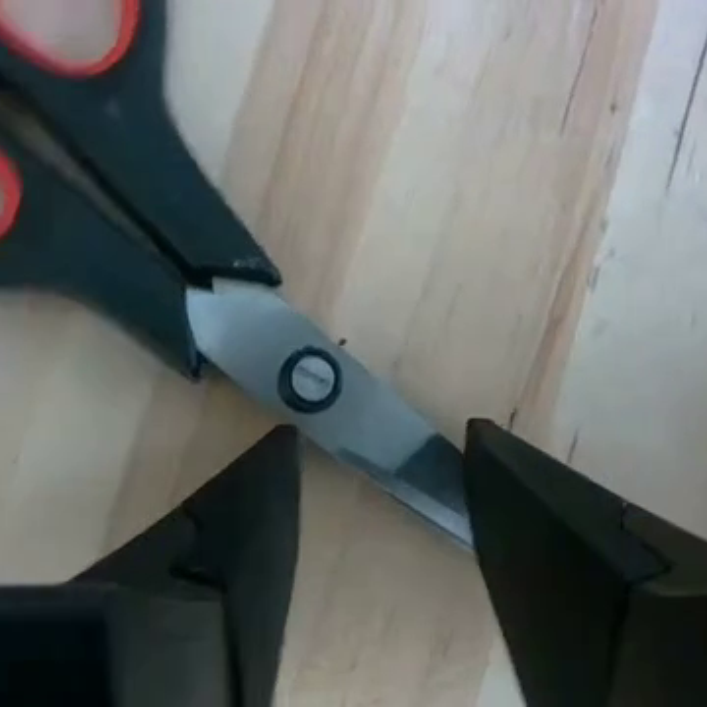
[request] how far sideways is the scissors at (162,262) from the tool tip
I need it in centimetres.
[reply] 3.7 cm to the left
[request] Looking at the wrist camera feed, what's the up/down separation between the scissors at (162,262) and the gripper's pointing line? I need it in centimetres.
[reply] 3.3 cm up
